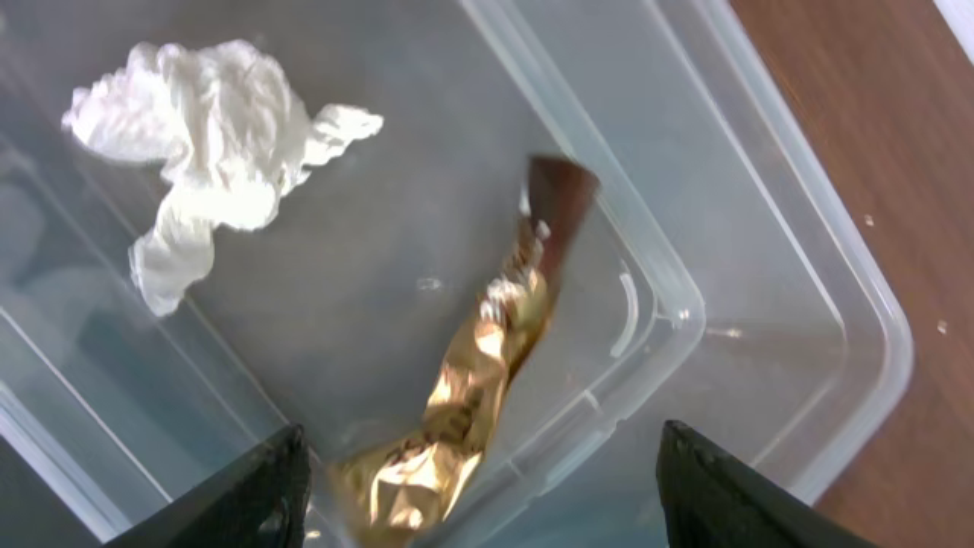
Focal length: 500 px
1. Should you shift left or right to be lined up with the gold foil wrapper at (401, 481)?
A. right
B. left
B
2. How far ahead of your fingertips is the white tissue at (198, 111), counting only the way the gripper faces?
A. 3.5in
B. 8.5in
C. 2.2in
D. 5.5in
A
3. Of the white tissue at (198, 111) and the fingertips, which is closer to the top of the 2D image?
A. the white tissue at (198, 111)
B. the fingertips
A
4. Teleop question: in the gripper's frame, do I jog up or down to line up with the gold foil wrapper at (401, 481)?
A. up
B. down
B
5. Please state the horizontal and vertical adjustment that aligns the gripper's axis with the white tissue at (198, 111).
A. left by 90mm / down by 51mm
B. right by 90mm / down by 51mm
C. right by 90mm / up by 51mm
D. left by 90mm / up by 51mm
D
